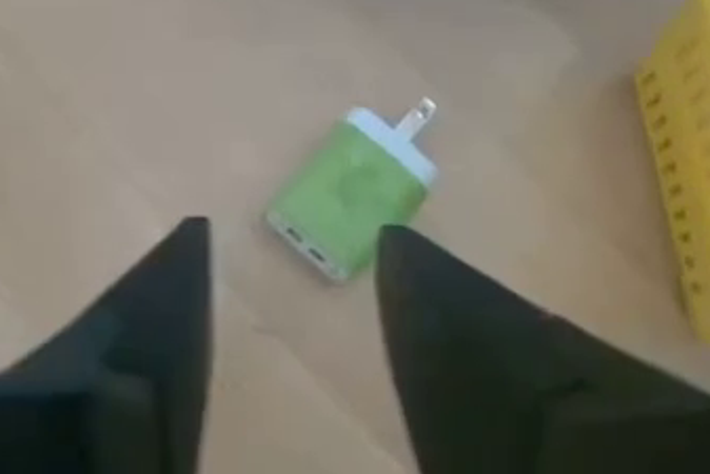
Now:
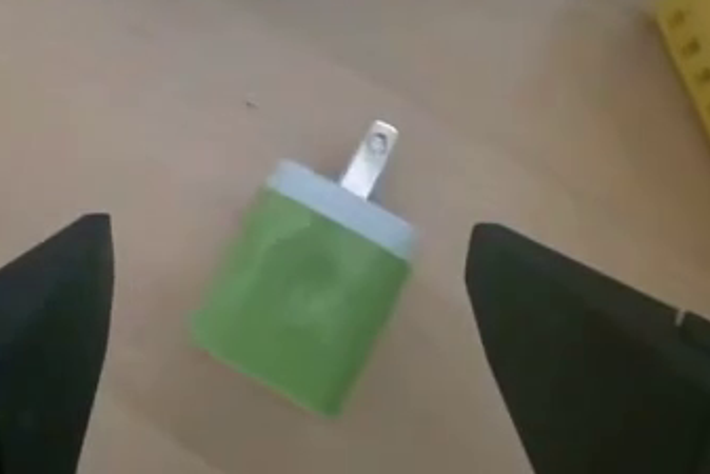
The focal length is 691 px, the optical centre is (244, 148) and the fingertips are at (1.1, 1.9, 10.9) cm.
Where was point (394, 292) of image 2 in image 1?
[415, 206]
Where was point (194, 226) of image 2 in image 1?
[278, 148]
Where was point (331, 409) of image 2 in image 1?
[352, 277]
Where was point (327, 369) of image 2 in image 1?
[359, 244]
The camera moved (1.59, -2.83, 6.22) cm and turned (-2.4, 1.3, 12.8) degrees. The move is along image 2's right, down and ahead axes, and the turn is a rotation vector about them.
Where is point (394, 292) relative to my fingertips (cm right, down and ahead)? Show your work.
Same point in image 1: (415, 206)
Lens distortion: small
Corrected for the turn = (415, 206) rotated by (2.4, -1.3, -12.8) degrees = (404, 140)
Parallax in y = 140 - 292 = -152 px
Pixels from centre = 140 - 148 = -8 px
Depth = (focal length * move down - pixels from centre * move ahead) / parallax = (691 * (-2.83) - (-8) * 6.22) / (-152) = (-1955.53 - (-49.76)) / (-152) = -1905.77 / (-152) = 12.5 cm
Right of the camera = (x - centre x) * depth / focal length = (394 - 244) * 12.5 / 691 = 2.7 cm
Down from the camera = (y - centre y) * depth / focal length = (292 - 148) * 12.5 / 691 = 2.6 cm
From the fingertips = (right, down, depth) - fingertips = (2.7, 2.6, 12.5) - (1.1, 1.9, 10.9) = (1.6, 0.7, 1.6) cm
Between the fingers? maybe
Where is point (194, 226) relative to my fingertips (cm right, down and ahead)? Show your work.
Same point in image 1: (278, 148)
Lens distortion: small
Corrected for the turn = (278, 148) rotated by (2.4, -1.3, -12.8) degrees = (258, 113)
Parallax in y = 113 - 226 = -113 px
Pixels from centre = 113 - 148 = -35 px
Depth = (focal length * move down - pixels from centre * move ahead) / parallax = (691 * (-2.83) - (-35) * 6.22) / (-113) = (-1955.53 - (-217.7)) / (-113) = -1737.83 / (-113) = 15.4 cm
Right of the camera = (x - centre x) * depth / focal length = (194 - 244) * 15.4 / 691 = -1.1 cm
Down from the camera = (y - centre y) * depth / focal length = (226 - 148) * 15.4 / 691 = 1.7 cm
From the fingertips = (right, down, depth) - fingertips = (-1.1, 1.7, 15.4) - (1.1, 1.9, 10.9) = (-2.2, -0.2, 4.5) cm
Between the fingers? no
